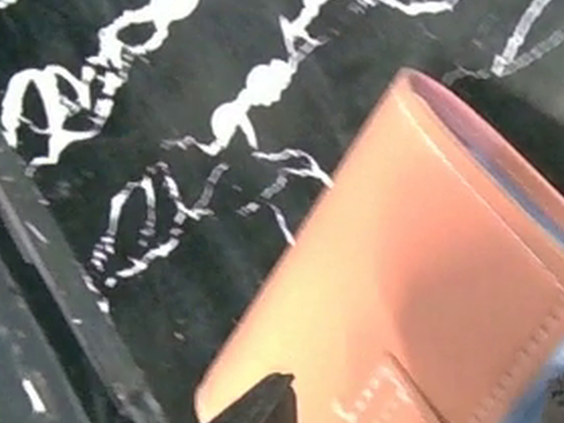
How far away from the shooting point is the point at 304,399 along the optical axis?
19.3 centimetres

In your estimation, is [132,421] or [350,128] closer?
[350,128]

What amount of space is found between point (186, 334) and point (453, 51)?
0.374 ft

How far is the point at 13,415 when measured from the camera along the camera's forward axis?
314 mm

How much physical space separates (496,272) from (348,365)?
0.042 m

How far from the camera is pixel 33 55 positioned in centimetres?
27.0

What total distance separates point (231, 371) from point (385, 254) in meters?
0.058

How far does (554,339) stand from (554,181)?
0.156ft

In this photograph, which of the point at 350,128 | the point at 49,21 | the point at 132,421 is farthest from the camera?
the point at 132,421

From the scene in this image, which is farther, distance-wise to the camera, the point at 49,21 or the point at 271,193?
the point at 49,21

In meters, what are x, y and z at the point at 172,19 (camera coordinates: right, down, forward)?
(-0.027, -0.049, 0.237)

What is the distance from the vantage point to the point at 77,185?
0.269 meters

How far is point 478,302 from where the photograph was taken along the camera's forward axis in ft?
0.522

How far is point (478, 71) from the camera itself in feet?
0.625

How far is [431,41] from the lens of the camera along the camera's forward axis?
0.196m

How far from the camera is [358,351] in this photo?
0.181 metres

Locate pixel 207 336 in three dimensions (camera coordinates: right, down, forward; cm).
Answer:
(-2.0, 3.5, 25.1)

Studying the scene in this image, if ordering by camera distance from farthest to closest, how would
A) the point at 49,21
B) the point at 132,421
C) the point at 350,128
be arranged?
the point at 132,421
the point at 49,21
the point at 350,128

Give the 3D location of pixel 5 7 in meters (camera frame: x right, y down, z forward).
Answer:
(-0.078, -0.058, 0.273)

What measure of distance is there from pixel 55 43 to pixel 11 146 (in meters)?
0.039

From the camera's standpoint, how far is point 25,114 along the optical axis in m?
0.277

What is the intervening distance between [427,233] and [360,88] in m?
0.053
